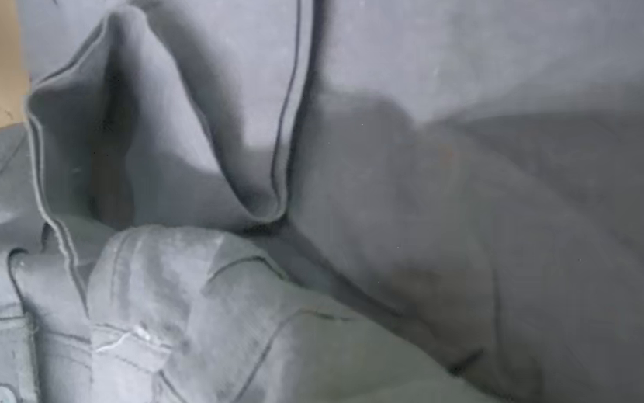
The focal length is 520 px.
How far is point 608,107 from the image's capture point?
0.332 ft

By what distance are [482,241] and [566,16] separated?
0.041m

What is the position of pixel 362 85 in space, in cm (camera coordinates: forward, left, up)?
(12.7, -0.8, 2.5)

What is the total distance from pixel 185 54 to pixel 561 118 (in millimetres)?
101

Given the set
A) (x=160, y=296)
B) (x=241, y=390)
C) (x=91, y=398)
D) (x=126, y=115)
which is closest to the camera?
(x=241, y=390)

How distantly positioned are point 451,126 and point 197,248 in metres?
0.059

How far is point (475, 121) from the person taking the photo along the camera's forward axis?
0.113 meters

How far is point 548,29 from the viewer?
10.5 cm

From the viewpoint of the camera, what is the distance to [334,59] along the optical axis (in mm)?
129

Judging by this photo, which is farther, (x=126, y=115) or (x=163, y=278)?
(x=126, y=115)

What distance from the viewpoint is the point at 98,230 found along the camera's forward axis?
147 millimetres

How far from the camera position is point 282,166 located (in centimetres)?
13.7

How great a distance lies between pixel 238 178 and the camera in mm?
146

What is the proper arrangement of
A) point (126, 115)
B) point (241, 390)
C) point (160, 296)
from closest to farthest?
point (241, 390) → point (160, 296) → point (126, 115)

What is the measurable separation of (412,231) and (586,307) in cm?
3.5

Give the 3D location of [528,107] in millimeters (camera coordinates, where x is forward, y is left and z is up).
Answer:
(108, -38, 16)

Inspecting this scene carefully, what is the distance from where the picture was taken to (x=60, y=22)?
8.05 inches

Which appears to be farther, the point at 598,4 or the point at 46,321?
the point at 46,321

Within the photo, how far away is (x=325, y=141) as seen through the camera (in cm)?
13.4

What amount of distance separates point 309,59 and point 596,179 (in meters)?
0.066

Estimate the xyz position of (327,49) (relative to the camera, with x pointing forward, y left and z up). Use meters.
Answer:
(0.130, 0.000, 0.034)

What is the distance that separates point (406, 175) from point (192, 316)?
56 mm

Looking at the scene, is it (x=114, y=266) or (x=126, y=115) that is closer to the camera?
(x=114, y=266)
